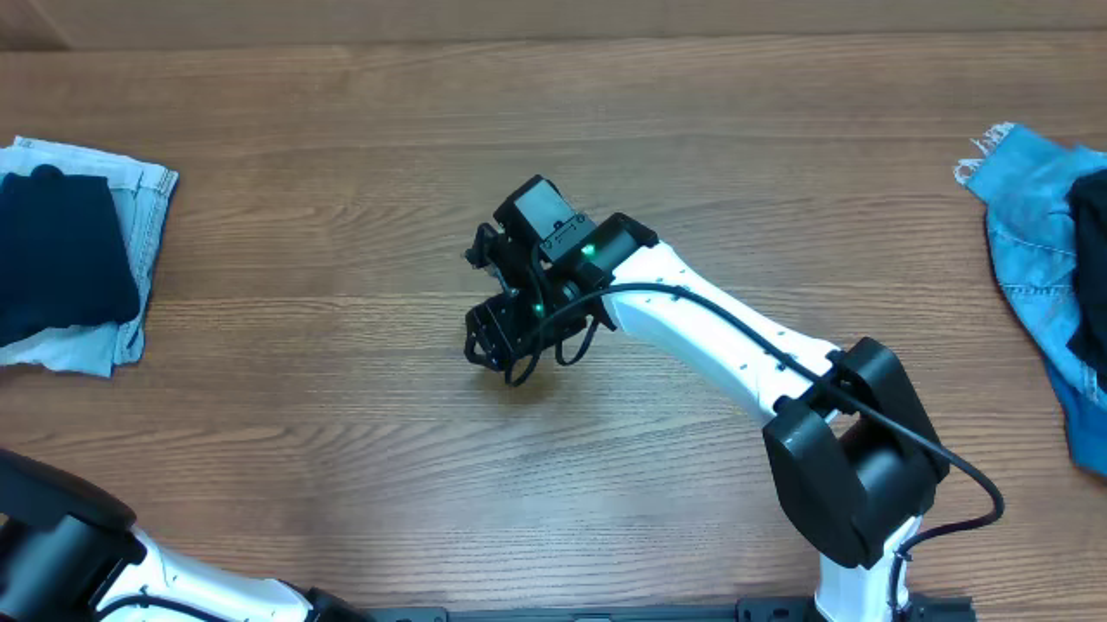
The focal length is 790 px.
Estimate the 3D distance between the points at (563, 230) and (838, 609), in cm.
38.5
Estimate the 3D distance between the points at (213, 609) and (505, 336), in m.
0.326
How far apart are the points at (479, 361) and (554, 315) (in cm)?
12.1
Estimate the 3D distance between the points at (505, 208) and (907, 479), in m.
0.380
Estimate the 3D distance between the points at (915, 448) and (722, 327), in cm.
13.8
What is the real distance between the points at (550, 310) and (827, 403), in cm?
29.2
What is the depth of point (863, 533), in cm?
47.8
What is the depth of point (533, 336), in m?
0.756
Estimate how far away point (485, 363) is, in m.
0.794
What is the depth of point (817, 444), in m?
0.454
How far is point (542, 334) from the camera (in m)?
0.750
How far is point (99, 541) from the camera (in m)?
0.488
